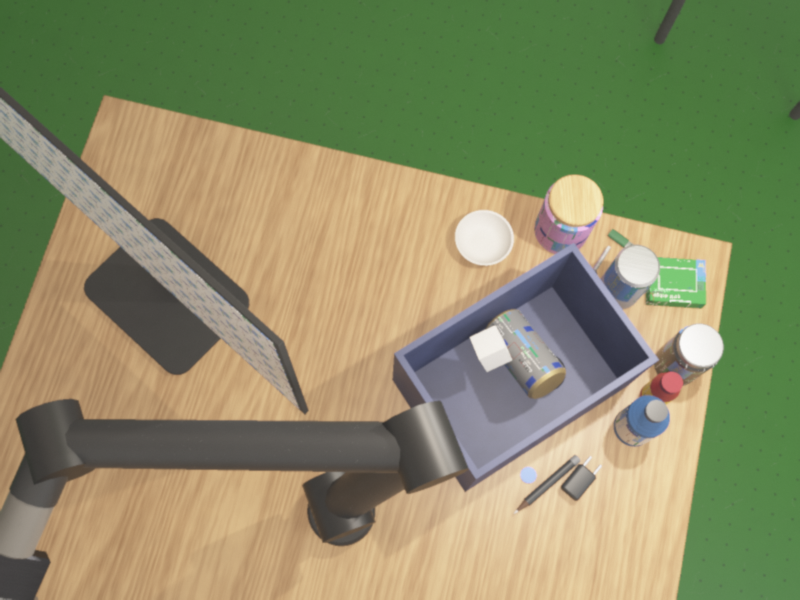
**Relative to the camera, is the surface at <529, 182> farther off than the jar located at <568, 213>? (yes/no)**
yes

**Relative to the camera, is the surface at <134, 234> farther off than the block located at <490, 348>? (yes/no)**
no

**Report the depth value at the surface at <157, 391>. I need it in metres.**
1.48 m

